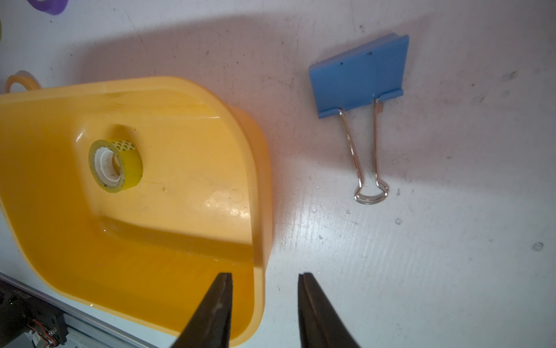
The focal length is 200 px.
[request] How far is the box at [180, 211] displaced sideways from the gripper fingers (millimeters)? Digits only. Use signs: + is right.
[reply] -93
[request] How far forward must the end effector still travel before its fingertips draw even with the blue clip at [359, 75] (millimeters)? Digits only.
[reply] 62
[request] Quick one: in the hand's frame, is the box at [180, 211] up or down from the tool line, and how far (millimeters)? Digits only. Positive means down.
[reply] 31
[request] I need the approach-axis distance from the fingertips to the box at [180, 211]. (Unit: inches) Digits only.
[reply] 3.8
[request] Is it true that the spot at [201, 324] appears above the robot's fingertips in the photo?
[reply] no
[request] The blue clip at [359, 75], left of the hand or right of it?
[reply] right
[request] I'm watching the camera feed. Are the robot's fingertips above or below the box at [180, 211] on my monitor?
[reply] below
